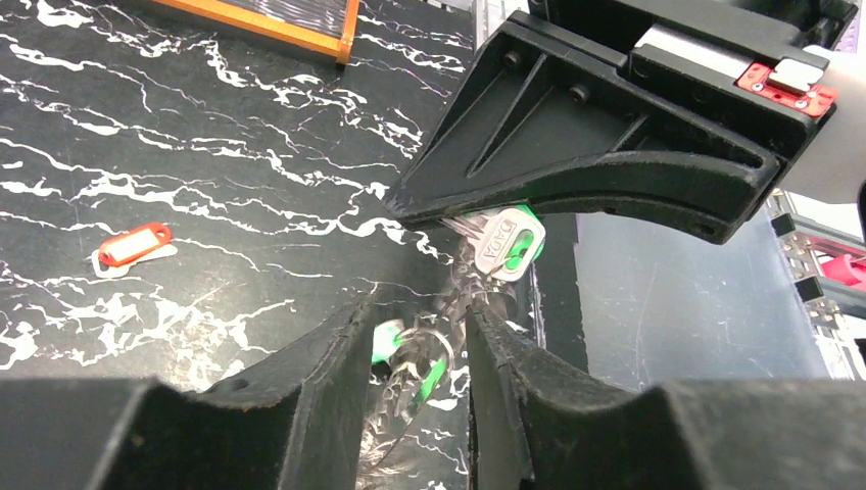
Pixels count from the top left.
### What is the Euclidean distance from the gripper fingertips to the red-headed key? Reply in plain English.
Straight-line range from the fingertips to the red-headed key: 27.8 centimetres.

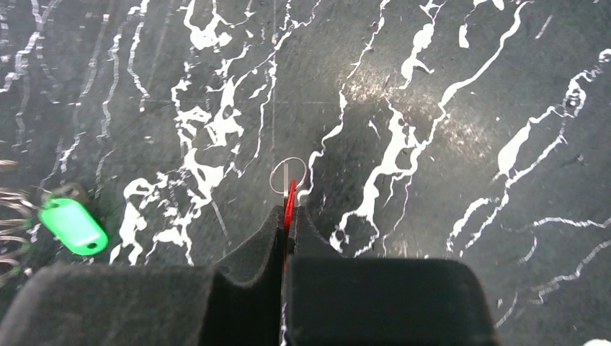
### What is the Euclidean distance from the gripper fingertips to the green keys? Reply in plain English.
Straight-line range from the fingertips to the green keys: 16.0 centimetres.

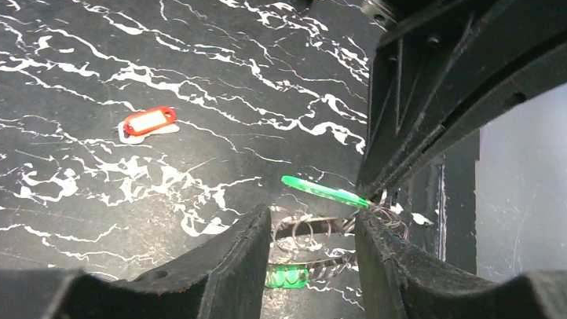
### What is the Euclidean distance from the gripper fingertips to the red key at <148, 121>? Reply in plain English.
Straight-line range from the fingertips to the red key at <148, 121>: 25.2 centimetres.

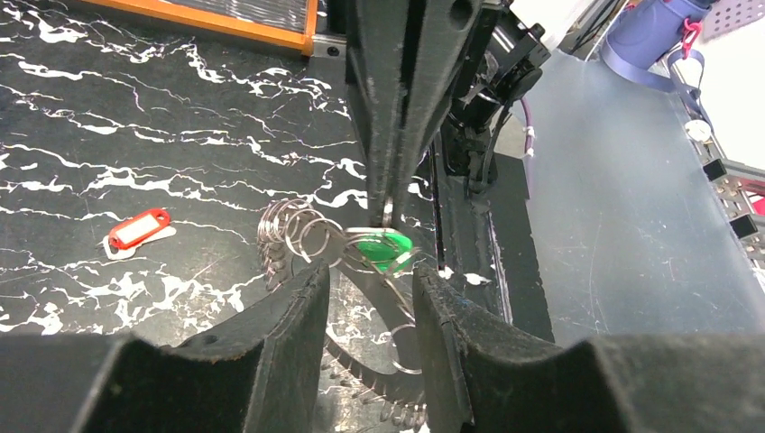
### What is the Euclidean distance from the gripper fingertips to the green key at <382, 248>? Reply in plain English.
Straight-line range from the fingertips to the green key at <382, 248>: 1.2 centimetres.

